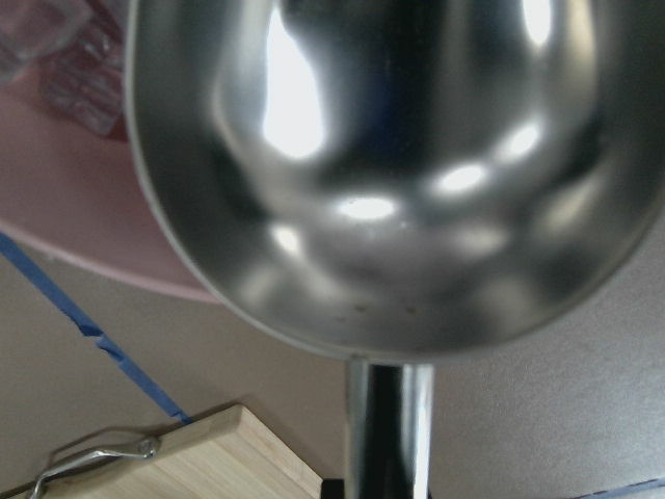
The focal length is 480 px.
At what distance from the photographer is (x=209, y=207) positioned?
10.1 cm

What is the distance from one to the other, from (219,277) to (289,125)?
1.48 inches

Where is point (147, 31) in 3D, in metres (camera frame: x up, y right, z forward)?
(0.041, -0.036, 0.091)

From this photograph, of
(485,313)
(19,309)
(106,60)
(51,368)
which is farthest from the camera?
(51,368)

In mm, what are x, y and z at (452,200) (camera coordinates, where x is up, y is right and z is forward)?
(11, 27, 108)

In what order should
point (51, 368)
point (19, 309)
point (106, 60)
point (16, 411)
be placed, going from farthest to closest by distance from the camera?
point (16, 411), point (51, 368), point (19, 309), point (106, 60)

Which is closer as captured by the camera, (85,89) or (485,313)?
(485,313)

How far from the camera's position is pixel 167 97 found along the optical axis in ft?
0.317

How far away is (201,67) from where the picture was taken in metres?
0.100

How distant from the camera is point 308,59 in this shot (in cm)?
10.6

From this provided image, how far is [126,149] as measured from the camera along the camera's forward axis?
5.08 inches

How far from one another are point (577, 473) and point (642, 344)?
0.119m

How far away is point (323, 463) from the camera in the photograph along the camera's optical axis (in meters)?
0.315

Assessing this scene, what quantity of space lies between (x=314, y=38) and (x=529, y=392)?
242 millimetres

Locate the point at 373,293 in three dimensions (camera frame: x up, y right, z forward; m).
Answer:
(-0.010, 0.009, 0.104)

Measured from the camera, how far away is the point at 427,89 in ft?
0.349

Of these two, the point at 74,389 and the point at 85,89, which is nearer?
the point at 85,89

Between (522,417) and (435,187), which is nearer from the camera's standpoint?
(435,187)

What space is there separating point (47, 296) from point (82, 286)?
0.021m

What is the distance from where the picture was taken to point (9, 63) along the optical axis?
0.113 m

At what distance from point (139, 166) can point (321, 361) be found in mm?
189

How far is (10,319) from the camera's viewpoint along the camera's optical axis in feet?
0.816

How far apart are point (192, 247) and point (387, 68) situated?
2.25 inches
